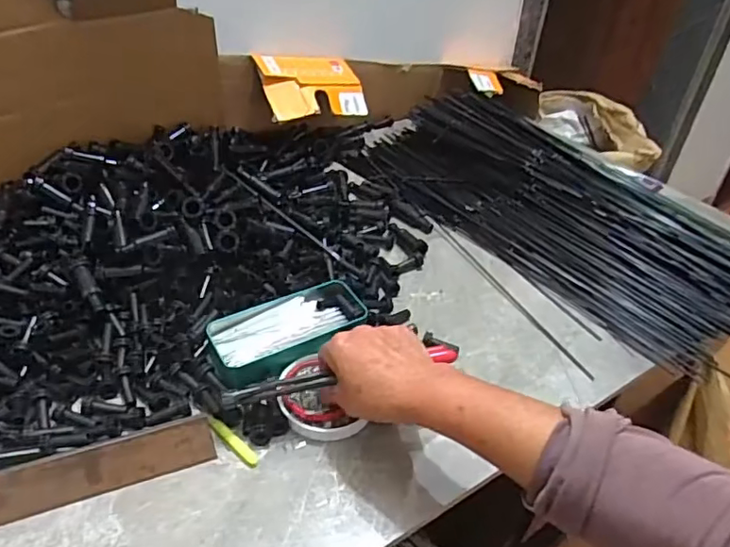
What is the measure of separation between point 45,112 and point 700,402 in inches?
44.68

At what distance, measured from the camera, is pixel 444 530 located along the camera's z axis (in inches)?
48.30

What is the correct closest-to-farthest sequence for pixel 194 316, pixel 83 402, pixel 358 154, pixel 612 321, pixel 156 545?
pixel 156 545
pixel 83 402
pixel 194 316
pixel 612 321
pixel 358 154

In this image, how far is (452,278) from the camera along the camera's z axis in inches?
27.29

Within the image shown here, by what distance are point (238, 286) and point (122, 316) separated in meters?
0.122

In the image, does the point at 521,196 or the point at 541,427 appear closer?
the point at 541,427

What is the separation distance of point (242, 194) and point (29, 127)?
30.0cm

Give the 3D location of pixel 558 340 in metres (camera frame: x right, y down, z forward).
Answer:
(0.212, 0.074, 0.632)

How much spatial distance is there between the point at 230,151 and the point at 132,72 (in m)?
0.162

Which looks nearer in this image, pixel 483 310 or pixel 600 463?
pixel 600 463

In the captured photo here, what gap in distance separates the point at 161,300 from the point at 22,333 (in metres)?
0.131

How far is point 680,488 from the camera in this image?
0.996ft

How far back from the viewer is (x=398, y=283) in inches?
26.21

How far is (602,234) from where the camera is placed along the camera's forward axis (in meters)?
0.742

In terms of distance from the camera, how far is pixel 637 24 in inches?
80.50

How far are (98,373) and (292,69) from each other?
0.541m

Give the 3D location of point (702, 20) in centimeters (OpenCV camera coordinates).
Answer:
(106.8, -80.4, 184.4)

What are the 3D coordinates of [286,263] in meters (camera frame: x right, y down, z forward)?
(-0.090, -0.011, 0.650)

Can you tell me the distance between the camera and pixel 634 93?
2.066 metres

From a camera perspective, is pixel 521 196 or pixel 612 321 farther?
pixel 521 196

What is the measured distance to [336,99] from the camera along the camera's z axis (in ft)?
2.867

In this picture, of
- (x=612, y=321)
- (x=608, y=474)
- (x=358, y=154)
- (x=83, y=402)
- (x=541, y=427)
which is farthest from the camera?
(x=358, y=154)

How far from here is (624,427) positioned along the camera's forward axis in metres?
0.347
